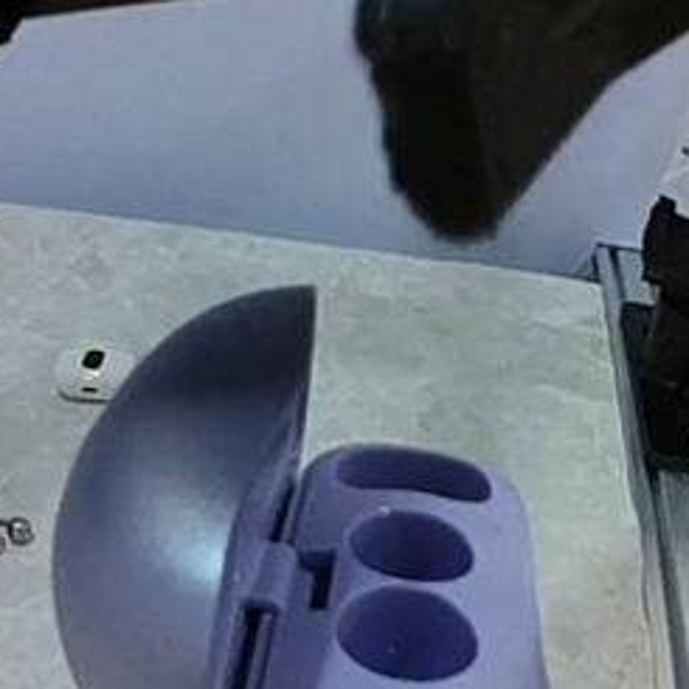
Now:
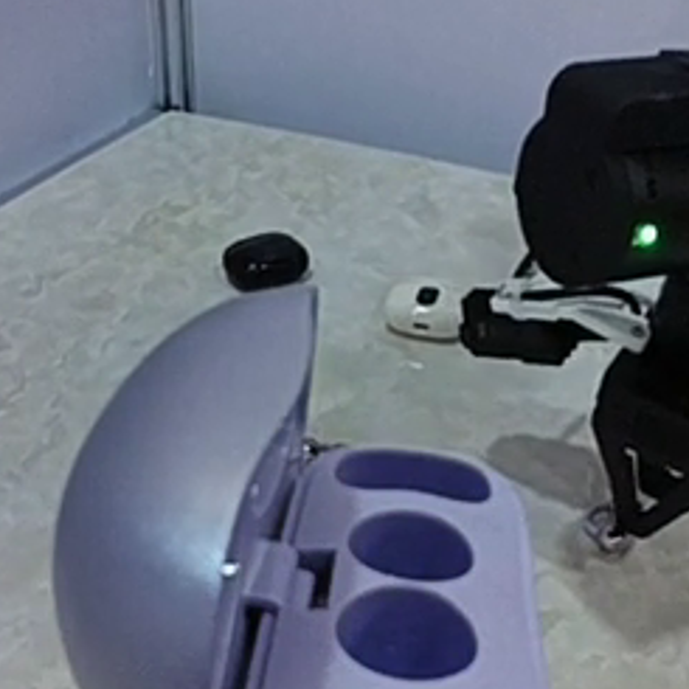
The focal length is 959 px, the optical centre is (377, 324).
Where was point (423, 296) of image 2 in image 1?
[89, 360]
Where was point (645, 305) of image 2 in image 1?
hidden
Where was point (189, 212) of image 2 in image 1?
out of view
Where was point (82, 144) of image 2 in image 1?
out of view
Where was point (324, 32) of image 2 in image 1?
out of view
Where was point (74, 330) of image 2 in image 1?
out of view
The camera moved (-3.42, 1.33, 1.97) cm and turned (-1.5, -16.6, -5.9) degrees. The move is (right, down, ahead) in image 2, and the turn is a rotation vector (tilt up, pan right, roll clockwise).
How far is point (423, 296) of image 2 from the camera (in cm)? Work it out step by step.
In image 1: (89, 360)
Lens distortion: too large to triangulate
Depth ≈ 58.6 cm
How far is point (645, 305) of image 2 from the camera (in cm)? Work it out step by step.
In image 1: hidden, so can't triangulate
Depth ≈ 38.8 cm
